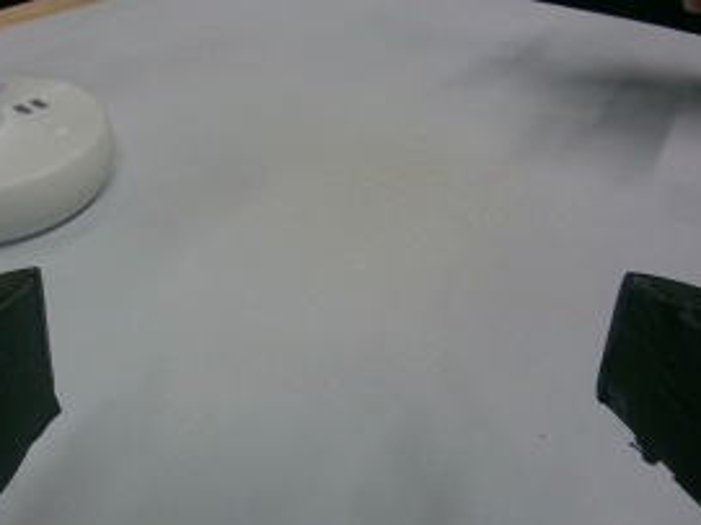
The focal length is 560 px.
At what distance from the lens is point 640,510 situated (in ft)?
0.577

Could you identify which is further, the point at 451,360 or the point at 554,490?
the point at 451,360

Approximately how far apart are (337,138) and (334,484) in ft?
0.689

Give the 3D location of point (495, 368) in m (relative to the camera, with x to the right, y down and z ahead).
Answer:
(0.051, 0.038, 0.210)

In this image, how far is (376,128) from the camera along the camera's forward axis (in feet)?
1.120

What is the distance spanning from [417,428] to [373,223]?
0.358ft

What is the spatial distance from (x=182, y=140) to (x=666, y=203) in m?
0.257

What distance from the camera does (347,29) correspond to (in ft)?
1.536

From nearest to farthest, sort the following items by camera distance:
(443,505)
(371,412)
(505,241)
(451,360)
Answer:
(443,505) < (371,412) < (451,360) < (505,241)

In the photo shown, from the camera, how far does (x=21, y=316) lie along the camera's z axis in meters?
0.074

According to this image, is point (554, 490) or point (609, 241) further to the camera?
point (609, 241)

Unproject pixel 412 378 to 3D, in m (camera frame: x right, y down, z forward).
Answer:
(0.021, 0.041, 0.200)

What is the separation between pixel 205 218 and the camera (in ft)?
0.829

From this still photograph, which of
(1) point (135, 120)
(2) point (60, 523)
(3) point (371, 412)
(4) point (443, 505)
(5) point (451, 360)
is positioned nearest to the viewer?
(2) point (60, 523)

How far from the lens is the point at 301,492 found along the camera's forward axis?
16.2cm

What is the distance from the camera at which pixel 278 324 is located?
8.29 inches

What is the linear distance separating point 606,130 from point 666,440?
330mm

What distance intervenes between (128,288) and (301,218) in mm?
87

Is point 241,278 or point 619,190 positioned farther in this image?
point 619,190

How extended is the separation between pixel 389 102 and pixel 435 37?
136 millimetres

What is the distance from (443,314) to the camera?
0.227 metres

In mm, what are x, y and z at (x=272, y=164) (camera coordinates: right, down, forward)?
(-42, -52, 296)

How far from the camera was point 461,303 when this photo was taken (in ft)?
0.765
